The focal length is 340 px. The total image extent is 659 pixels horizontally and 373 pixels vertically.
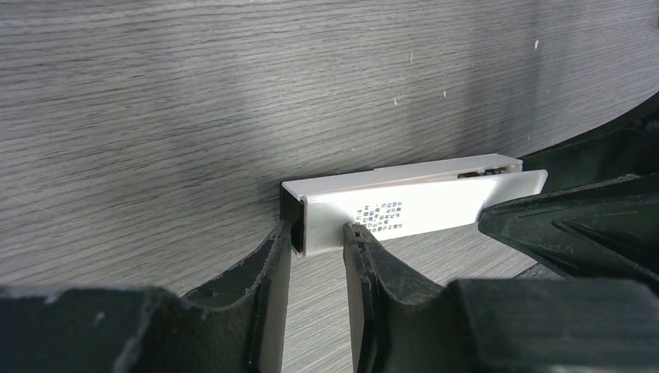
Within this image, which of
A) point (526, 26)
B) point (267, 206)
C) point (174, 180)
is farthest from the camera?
point (526, 26)

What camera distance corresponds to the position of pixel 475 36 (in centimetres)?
18.4

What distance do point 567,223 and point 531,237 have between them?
18 mm

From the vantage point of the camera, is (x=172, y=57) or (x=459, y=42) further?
(x=459, y=42)

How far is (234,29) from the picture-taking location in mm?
125

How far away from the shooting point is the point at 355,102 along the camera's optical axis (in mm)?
161

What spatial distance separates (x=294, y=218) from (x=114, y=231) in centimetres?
7.0

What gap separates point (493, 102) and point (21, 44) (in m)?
0.22

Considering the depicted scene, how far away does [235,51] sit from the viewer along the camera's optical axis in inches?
5.04

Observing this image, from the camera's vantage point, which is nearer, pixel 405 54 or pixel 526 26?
pixel 405 54

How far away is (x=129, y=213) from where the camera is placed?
5.03 inches

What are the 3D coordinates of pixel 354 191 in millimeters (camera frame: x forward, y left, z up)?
(145, -11, -2)

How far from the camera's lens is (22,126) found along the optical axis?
10.5 centimetres

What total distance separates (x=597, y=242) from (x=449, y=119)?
0.308 feet

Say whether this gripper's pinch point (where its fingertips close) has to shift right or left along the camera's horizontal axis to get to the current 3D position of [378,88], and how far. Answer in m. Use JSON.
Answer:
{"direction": "right", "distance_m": 0.027}

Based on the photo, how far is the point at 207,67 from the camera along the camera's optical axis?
12.5 centimetres

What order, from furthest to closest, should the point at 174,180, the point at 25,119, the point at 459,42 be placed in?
1. the point at 459,42
2. the point at 174,180
3. the point at 25,119

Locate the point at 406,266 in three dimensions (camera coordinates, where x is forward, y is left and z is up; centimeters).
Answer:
(9.1, -2.1, -2.2)

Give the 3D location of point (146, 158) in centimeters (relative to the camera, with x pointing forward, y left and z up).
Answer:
(12.5, 6.8, 1.1)

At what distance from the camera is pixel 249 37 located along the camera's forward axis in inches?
5.08

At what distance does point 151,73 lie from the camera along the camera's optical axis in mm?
117

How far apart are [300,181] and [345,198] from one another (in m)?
0.02

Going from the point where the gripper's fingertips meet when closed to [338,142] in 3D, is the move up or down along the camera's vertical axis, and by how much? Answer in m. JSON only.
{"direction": "up", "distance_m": 0.040}

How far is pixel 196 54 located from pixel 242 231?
76mm

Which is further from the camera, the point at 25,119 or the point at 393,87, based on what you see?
the point at 393,87

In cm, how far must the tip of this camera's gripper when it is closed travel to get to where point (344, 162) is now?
3.7

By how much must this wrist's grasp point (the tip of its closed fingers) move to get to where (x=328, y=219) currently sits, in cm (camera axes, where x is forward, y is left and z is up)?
(-0.6, -0.3, 0.5)
